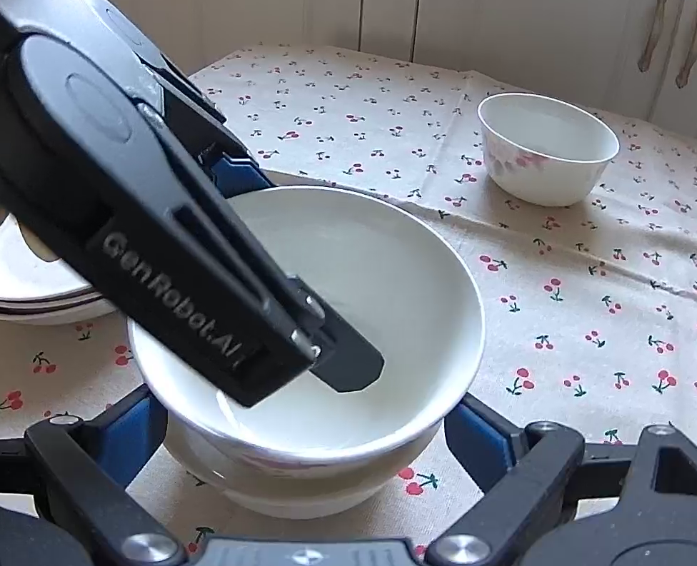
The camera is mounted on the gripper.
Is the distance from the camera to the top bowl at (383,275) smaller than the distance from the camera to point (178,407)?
no
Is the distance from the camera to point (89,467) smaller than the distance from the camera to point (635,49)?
yes
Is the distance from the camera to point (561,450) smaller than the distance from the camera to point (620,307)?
yes
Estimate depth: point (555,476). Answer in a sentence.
The camera is 0.080 m from point (555,476).
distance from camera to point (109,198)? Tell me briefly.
Somewhere near 0.077 m.
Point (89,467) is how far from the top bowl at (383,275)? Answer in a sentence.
I get 0.130 m.
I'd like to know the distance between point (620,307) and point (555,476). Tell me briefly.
Roughly 0.251 m in a straight line.
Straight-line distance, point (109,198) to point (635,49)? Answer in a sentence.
That's roughly 0.779 m.
